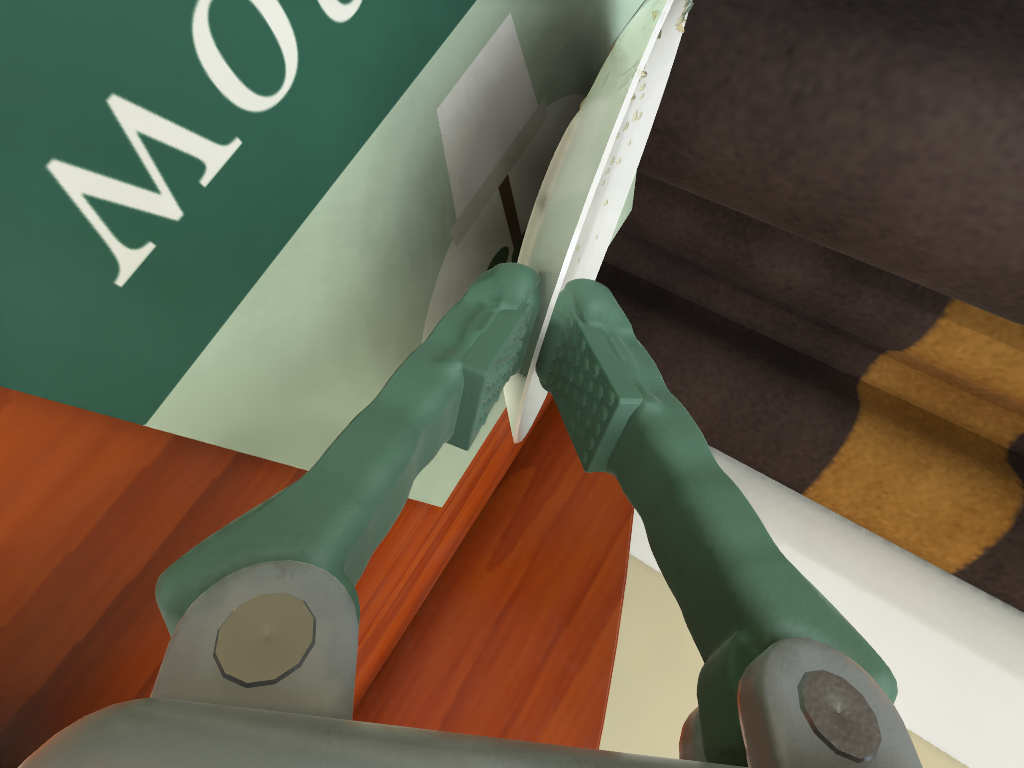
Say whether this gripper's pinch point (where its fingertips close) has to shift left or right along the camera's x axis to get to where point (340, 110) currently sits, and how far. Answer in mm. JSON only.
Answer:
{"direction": "left", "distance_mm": 43}

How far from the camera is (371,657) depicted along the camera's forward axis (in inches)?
14.92

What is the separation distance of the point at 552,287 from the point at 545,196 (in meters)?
0.032

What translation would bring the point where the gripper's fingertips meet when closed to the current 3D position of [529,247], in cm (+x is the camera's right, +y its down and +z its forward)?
(-0.2, -1.9, 0.2)

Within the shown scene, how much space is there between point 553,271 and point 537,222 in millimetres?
24

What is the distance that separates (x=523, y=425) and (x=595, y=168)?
0.356 feet

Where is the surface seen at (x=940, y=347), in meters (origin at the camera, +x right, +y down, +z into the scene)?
(0.360, -0.031, 0.440)

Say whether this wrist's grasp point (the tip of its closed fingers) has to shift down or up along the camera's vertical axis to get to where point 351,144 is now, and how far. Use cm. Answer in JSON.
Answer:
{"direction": "up", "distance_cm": 3.7}

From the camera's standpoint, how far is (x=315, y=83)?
10.2 centimetres

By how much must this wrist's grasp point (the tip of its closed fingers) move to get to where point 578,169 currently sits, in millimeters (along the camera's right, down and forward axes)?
(8, -30, -21)

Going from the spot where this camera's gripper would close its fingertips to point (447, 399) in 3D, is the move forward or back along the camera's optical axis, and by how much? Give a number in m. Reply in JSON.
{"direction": "back", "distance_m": 0.041}

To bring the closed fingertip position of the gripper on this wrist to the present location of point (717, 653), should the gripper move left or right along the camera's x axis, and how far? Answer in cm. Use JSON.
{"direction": "right", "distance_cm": 2.2}

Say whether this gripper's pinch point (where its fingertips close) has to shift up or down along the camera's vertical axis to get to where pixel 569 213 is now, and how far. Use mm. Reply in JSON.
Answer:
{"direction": "up", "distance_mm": 20}

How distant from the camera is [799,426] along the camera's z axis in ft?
1.629

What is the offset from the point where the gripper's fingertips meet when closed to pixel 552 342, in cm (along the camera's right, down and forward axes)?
(0.3, 0.7, -0.9)

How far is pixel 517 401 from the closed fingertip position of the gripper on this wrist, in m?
0.023

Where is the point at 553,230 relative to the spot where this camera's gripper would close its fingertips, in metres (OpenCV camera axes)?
(0.002, -0.018, -0.016)

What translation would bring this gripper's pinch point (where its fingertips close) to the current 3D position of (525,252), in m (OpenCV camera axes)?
(-0.003, -0.020, 0.010)

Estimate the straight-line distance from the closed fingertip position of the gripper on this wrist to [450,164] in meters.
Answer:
0.057

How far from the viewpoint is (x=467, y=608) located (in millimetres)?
433
